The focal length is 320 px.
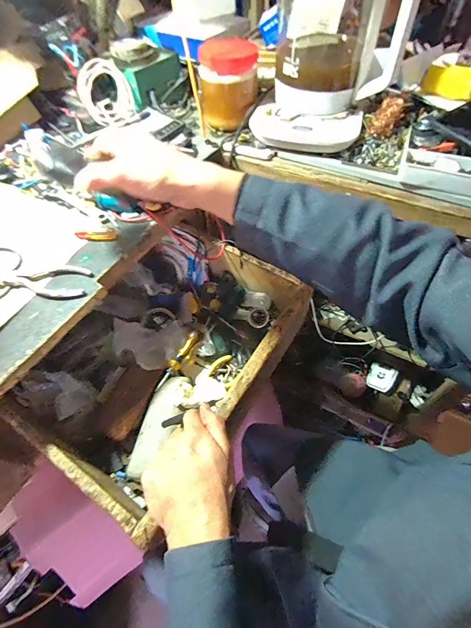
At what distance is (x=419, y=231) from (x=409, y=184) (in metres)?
0.17

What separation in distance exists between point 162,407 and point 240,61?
552 millimetres

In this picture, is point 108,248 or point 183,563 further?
point 108,248

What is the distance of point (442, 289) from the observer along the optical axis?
27.5cm

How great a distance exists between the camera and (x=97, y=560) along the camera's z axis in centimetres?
70.3

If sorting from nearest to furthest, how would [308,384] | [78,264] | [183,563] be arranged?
[183,563]
[78,264]
[308,384]

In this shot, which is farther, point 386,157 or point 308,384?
point 308,384

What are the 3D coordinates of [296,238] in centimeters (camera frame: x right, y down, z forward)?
(6.2, -7.7, 32.5)

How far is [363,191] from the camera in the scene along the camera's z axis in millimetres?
461

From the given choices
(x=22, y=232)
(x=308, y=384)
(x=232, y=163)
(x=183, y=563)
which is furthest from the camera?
(x=308, y=384)

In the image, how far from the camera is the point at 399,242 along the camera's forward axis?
30.4 cm

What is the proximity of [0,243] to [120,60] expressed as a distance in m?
0.38

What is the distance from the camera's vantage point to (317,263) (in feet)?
1.11

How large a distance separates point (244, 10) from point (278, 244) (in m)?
0.90

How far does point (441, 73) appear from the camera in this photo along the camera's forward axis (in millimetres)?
463

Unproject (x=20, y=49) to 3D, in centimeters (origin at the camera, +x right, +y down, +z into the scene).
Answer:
(-37.7, -46.3, 56.1)

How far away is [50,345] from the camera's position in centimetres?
37.5

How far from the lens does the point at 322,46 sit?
45.6cm

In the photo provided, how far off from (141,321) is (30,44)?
529 millimetres

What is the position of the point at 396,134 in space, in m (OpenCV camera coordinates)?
(0.239, -0.266, 0.476)

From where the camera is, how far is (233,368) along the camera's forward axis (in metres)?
0.53

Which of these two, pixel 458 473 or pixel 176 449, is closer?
pixel 458 473

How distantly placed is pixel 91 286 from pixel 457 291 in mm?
390
